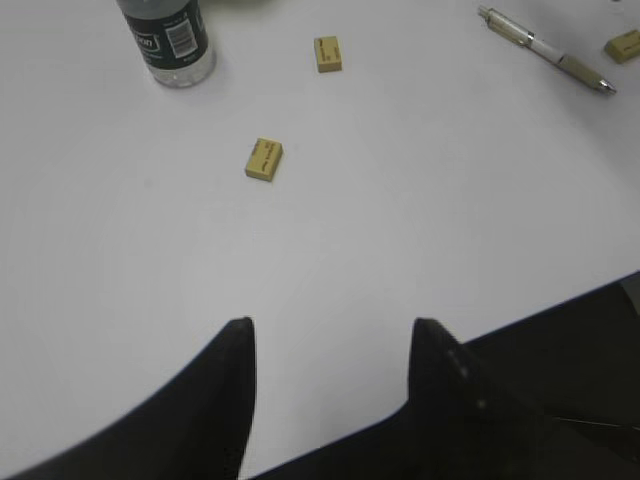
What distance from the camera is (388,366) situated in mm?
332

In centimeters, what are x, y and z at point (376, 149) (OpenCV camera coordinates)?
(4.7, -6.0, 41.0)

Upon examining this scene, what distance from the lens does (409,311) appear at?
1.142 feet

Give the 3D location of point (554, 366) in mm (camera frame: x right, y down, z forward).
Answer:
(494, 305, 1045)

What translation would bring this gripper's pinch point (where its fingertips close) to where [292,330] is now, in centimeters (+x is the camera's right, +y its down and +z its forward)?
(-2.2, 4.1, 22.4)

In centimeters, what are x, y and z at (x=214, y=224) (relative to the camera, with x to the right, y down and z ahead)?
(-8.2, 0.2, 38.1)

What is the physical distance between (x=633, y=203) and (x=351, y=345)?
24.5 centimetres

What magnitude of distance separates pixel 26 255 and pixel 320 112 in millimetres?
257

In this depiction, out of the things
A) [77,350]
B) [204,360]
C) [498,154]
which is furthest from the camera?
[498,154]

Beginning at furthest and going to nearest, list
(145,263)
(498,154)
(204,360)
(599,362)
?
(599,362), (498,154), (145,263), (204,360)

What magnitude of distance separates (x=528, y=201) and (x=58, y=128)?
393mm

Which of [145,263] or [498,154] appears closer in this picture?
[145,263]

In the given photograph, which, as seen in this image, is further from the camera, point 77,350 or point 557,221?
point 557,221

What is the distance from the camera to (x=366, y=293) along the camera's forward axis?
1.163 feet

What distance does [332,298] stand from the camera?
35.3cm

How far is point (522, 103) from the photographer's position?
1.404 ft

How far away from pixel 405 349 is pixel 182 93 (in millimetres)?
289

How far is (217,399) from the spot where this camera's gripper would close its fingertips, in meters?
0.040

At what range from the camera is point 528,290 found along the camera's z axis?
353 mm

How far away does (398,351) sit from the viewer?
336 millimetres

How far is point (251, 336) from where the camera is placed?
0.111 metres

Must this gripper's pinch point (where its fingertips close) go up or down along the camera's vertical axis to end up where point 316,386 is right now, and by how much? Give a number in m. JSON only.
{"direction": "down", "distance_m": 0.074}

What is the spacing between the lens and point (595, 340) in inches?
42.18

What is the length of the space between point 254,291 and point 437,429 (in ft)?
0.889

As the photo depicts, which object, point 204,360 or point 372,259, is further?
point 372,259

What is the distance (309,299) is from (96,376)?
0.151 m

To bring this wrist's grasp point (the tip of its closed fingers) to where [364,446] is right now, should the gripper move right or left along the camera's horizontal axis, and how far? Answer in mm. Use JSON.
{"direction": "right", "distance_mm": 28}
